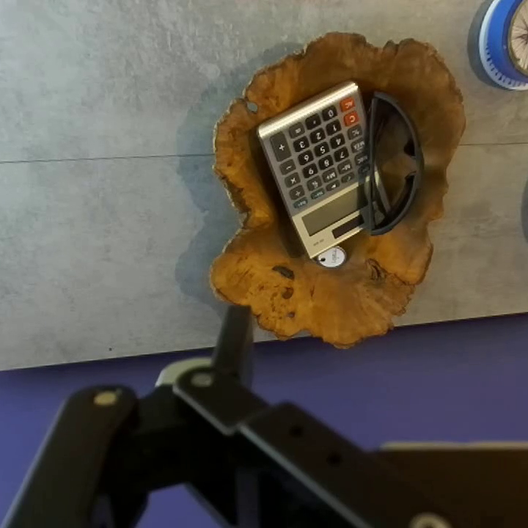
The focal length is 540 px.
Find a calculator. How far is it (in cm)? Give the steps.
Location: (313, 138)
Edge pixels: (279, 189), (367, 155)
Size in pixels = sqrt((367 - 279)^2 + (189 - 155)^2) = 94 px
Actual size ≈ 9.3 cm
Distance from the camera = focal length * actual size / size in pixels = 540 * 9.3 / 94 = 53.4 cm
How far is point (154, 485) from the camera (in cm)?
11.6
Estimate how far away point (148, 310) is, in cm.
56.9
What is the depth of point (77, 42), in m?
0.446
